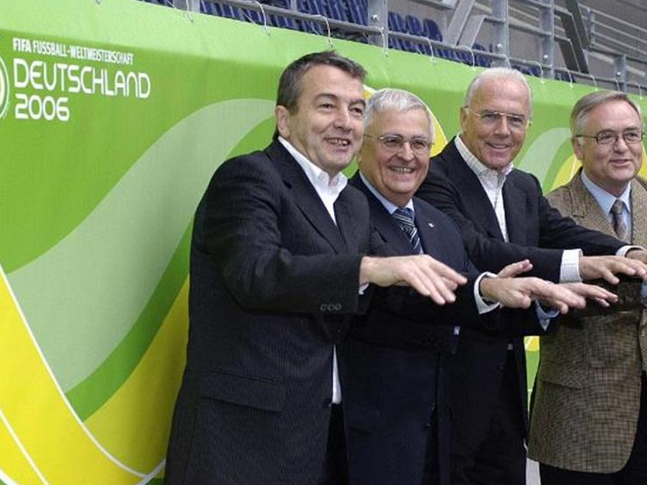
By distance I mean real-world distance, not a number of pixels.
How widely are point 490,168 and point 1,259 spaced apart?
4.98 feet

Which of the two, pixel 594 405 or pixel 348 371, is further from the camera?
pixel 594 405

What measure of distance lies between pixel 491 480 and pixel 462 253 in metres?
0.80

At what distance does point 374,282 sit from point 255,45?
4.03 ft

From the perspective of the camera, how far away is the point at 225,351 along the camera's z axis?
2.96m

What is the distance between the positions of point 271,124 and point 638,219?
40.4 inches

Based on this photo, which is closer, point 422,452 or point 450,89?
point 422,452

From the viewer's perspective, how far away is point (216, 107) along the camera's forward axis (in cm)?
357

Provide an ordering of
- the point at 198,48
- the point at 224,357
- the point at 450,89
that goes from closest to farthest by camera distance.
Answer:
the point at 224,357, the point at 198,48, the point at 450,89

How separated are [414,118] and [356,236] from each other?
1.07ft

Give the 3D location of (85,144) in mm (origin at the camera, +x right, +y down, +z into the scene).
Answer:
(-475, -196, 3054)

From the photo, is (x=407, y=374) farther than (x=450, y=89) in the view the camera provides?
No

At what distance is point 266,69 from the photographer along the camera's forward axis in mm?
3839

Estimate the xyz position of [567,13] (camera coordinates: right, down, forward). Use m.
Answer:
(1.43, -1.34, 8.88)

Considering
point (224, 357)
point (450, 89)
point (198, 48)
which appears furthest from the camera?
point (450, 89)

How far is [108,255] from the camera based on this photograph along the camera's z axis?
316 cm

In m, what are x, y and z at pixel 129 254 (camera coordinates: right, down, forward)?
(-0.41, 0.03, 3.24)

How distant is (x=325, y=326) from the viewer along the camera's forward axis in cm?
303

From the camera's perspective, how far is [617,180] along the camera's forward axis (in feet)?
13.1

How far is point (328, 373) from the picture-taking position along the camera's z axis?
120 inches

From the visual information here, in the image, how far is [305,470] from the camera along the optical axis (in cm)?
300

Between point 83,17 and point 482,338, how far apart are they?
4.42 feet

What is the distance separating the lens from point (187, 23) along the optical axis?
3525mm
